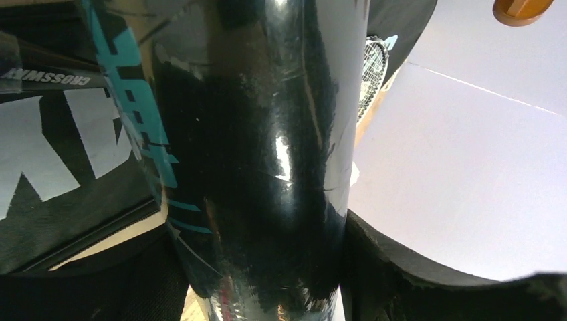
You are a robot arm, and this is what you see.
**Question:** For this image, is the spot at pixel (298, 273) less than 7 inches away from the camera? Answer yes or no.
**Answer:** yes

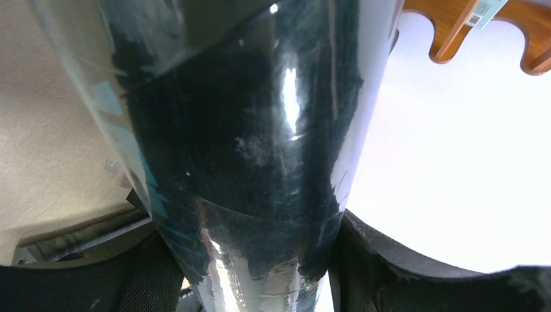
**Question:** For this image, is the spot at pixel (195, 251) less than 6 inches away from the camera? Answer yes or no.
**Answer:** yes

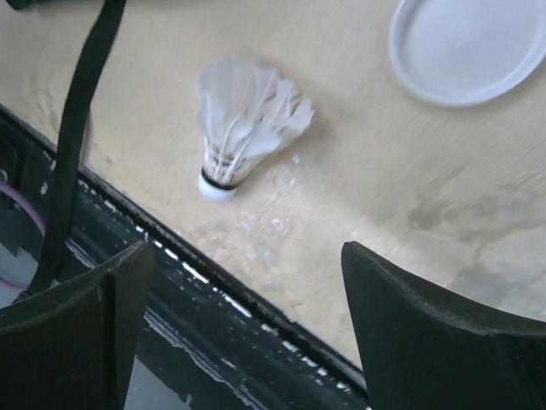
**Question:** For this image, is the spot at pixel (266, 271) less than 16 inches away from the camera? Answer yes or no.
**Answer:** yes

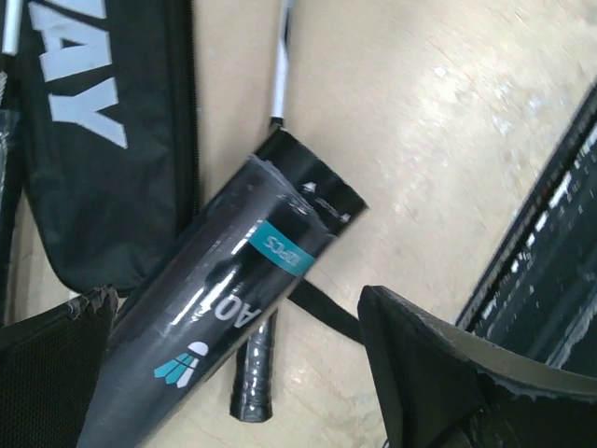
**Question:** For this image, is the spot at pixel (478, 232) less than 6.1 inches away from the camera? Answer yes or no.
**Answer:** no

